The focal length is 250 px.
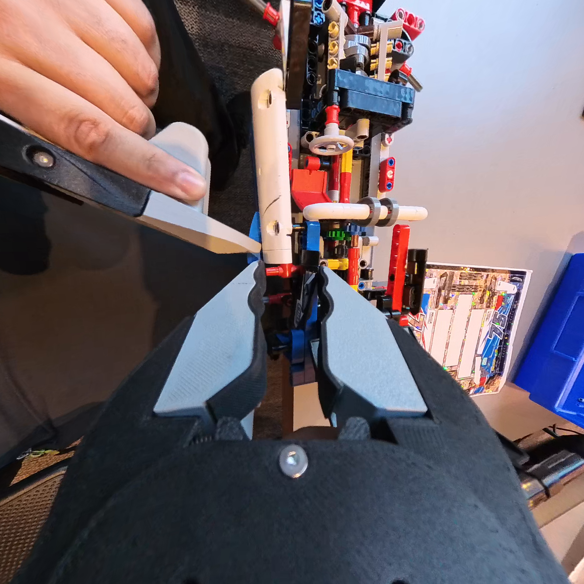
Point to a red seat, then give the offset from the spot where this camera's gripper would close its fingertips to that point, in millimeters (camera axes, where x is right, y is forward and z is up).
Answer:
[308, 188], offset (10, -2, 50)

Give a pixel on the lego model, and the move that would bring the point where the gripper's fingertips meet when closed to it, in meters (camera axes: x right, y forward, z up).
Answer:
(344,189), offset (0.033, -0.001, 0.049)

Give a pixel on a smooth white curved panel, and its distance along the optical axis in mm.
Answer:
(272, 164), 136 mm

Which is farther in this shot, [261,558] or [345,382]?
[345,382]

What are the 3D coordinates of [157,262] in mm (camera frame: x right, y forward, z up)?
(-149, 271, 33)

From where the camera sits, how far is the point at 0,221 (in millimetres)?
209

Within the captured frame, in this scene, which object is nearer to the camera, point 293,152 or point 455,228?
point 293,152

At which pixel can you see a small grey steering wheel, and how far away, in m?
(331,144), 0.137 m

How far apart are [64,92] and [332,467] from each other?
0.547 ft

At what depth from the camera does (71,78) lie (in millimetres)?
105

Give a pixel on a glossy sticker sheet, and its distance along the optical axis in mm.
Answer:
(464, 328), 274 mm

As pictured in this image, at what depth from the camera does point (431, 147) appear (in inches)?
8.35

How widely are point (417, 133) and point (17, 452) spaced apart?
17.84 inches

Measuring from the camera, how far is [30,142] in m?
0.10

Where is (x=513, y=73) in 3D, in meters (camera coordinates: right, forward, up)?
(0.203, 0.225, 0.201)

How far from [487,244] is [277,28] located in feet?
0.87

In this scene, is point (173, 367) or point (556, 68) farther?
point (556, 68)

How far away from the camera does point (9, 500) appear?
0.610ft

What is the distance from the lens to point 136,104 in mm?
122

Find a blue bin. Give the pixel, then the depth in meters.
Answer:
(559, 341), 0.291 meters

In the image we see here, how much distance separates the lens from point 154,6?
12.03 inches

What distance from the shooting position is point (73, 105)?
0.10m

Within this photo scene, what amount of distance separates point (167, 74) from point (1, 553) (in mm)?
555
